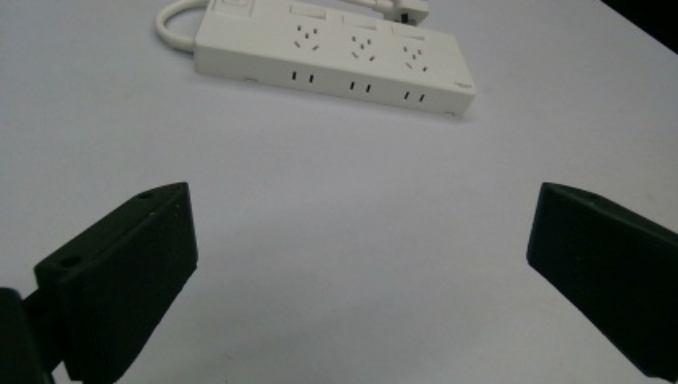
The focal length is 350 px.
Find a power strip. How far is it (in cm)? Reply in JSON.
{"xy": [283, 44], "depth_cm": 25.3}
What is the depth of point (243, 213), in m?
0.193
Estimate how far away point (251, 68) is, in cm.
24.7
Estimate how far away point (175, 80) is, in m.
0.240
